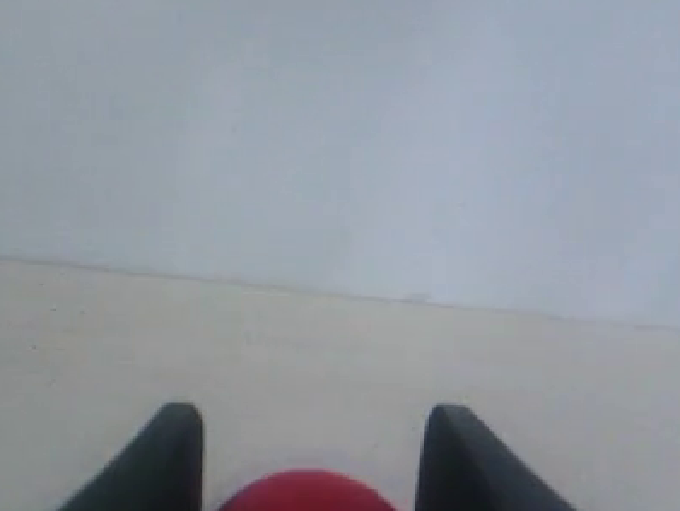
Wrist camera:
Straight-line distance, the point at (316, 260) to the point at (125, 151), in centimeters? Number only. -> 15.2
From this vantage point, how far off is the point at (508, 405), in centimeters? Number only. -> 56.3
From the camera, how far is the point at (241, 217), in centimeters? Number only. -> 51.8
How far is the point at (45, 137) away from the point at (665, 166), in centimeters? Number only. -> 39.5
